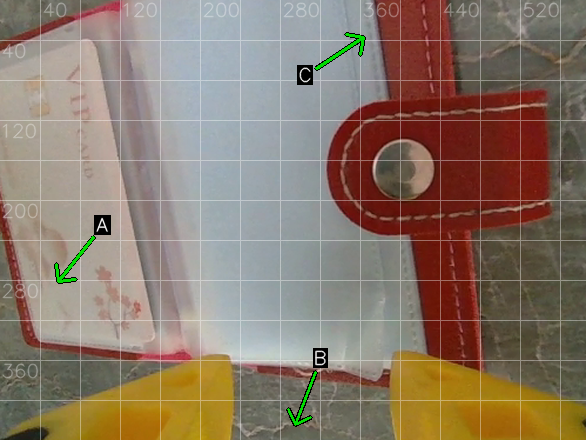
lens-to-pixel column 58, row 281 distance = 5.9 inches
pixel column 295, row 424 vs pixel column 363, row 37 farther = pixel column 295, row 424
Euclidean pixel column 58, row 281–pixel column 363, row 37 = 4.8 inches
